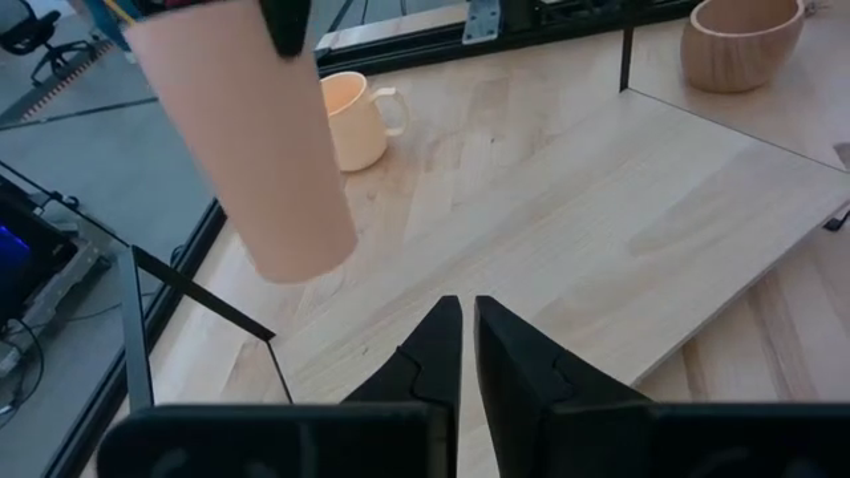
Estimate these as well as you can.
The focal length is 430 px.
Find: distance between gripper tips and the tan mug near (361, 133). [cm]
41.0 centimeters
